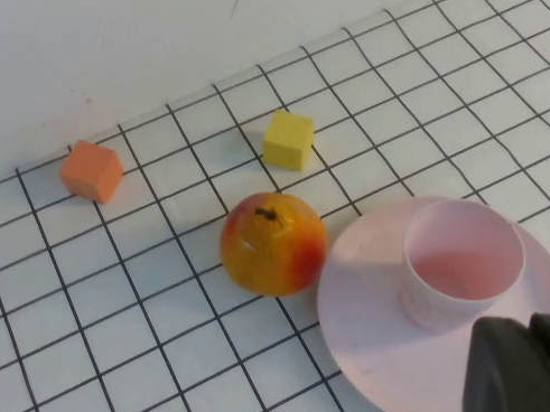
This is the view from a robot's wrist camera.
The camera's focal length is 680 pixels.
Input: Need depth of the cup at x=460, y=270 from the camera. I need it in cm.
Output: 50.8
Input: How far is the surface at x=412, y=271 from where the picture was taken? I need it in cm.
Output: 44.1
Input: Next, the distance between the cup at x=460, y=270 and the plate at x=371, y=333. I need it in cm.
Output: 8.1
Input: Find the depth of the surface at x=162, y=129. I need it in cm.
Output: 61.5
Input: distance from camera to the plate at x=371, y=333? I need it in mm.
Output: 499
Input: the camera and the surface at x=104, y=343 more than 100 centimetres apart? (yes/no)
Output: No
